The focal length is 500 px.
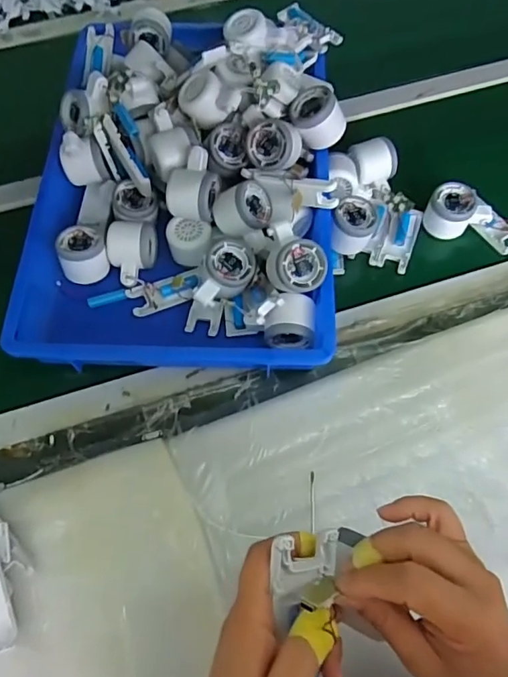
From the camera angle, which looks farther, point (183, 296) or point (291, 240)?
point (183, 296)

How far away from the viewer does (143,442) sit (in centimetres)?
57.0

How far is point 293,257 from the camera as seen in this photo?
552mm

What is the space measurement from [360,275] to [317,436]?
23.3cm

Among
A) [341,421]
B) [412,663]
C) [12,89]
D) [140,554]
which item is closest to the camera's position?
[412,663]

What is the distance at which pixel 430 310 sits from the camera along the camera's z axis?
63.2 cm

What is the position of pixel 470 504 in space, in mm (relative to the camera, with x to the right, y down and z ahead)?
(227, 174, 525)

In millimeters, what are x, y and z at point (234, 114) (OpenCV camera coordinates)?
(-25, -288, 645)

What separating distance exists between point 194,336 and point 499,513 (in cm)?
38.8

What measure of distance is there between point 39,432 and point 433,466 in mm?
443

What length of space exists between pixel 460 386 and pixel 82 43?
0.719 m

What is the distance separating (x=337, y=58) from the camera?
3.165 feet

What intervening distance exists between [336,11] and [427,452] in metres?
0.826

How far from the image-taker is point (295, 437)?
0.568 meters

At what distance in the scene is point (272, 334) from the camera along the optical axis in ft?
1.896

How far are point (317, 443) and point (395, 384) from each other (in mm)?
117

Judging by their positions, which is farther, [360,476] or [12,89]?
[12,89]

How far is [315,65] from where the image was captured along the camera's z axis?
72.0cm

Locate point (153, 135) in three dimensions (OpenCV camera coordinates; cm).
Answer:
(-12.5, -25.1, 62.1)

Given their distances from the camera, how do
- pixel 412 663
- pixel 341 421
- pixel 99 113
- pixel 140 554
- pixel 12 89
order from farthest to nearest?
pixel 12 89
pixel 99 113
pixel 341 421
pixel 140 554
pixel 412 663

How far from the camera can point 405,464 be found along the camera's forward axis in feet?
1.800

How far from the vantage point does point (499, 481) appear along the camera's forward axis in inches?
20.79

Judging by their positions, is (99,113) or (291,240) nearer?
(291,240)
